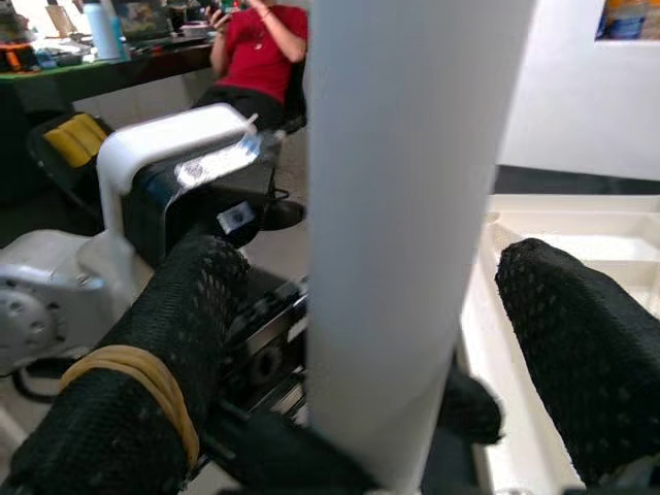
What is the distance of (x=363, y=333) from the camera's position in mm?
74

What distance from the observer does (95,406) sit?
6.3 centimetres

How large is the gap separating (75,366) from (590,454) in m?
0.09

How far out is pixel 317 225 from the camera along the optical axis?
68 mm

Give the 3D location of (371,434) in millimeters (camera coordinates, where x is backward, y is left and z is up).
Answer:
(-85, -9, -39)

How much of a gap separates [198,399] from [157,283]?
2.6 centimetres

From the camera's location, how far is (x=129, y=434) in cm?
6.3

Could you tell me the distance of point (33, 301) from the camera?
0.691 ft

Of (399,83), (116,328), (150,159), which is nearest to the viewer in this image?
(399,83)

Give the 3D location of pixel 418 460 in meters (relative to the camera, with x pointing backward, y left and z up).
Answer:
(-0.093, -0.020, -0.049)

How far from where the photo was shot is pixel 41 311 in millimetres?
213

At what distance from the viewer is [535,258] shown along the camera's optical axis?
0.09 meters

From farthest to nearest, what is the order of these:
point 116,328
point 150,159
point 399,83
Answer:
point 150,159 → point 116,328 → point 399,83

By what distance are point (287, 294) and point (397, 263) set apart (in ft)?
0.23

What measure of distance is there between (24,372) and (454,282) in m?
0.27

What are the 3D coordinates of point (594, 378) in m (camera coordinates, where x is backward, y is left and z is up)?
(-0.067, -0.043, -0.022)

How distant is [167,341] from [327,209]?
0.03 m

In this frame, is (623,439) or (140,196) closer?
(623,439)

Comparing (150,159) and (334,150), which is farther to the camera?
(150,159)

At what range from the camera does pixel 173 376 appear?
0.06m

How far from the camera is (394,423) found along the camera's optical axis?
8.4 centimetres

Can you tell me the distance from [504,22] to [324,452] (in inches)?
3.58
